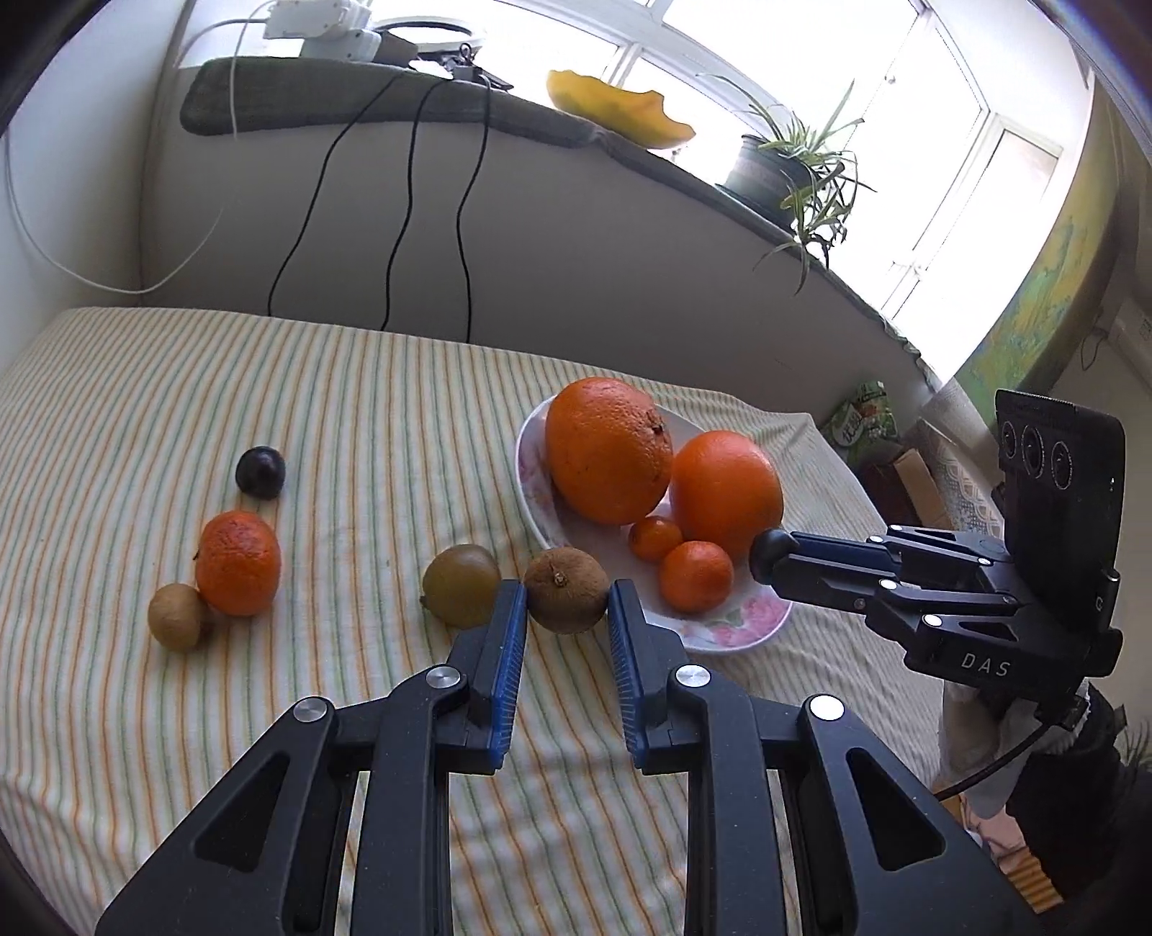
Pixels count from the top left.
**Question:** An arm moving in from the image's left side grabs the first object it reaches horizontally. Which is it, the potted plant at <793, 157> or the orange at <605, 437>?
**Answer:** the orange

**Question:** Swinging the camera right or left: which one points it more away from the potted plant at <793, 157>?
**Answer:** left

